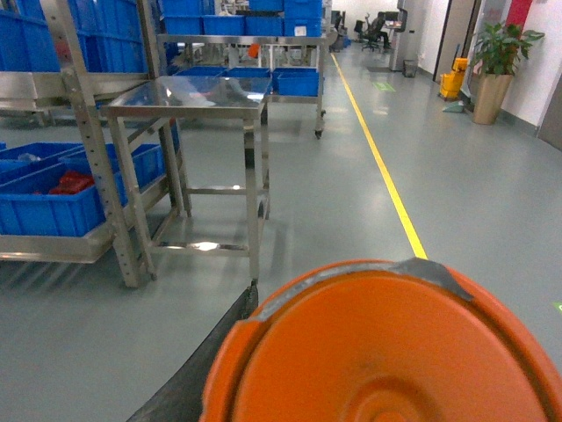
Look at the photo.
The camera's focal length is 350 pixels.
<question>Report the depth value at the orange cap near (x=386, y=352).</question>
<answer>Around 3.3 inches.</answer>
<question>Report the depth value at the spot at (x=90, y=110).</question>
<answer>Around 45.2 inches.</answer>
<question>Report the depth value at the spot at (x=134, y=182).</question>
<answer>Around 53.3 inches.</answer>
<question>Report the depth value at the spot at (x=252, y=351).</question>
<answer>Around 3.4 inches.</answer>
